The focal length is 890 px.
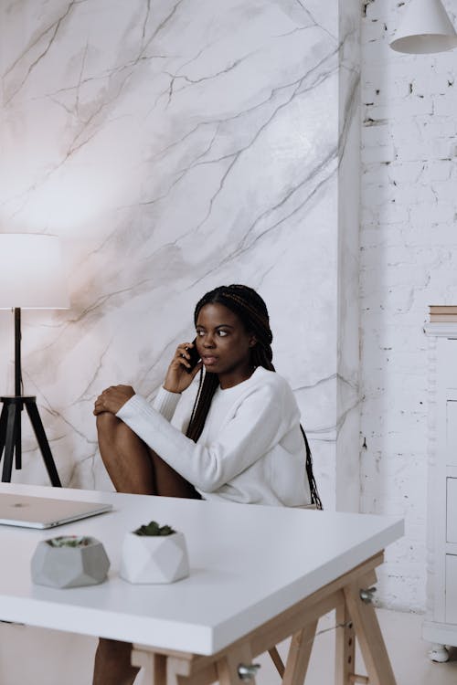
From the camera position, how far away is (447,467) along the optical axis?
9.06 feet

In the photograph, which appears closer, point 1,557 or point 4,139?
point 1,557

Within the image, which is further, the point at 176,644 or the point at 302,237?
the point at 302,237

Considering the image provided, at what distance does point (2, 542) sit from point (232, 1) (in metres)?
2.49

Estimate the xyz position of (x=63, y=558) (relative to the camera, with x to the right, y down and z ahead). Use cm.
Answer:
(-21, 28, 116)

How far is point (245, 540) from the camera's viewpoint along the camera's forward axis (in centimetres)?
144

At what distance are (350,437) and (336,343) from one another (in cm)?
37

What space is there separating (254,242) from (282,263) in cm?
14

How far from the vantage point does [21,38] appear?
3.76m

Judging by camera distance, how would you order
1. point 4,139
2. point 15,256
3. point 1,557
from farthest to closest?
point 4,139 > point 15,256 > point 1,557

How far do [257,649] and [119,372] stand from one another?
237cm

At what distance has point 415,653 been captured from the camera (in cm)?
283

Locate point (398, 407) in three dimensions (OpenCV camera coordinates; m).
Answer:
(0.63, 0.24, 3.30)

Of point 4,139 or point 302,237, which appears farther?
point 4,139

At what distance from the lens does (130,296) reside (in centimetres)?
350

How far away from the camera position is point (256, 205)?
3.26 m

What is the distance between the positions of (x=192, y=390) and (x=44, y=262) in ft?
2.42

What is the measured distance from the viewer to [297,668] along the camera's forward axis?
1604mm

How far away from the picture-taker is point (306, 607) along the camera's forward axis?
1.33 metres

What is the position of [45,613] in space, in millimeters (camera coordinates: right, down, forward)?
(-227, 335, 1101)

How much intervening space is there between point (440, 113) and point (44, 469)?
2.11 m

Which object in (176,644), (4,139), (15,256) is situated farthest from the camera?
(4,139)

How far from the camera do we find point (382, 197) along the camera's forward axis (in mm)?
3311
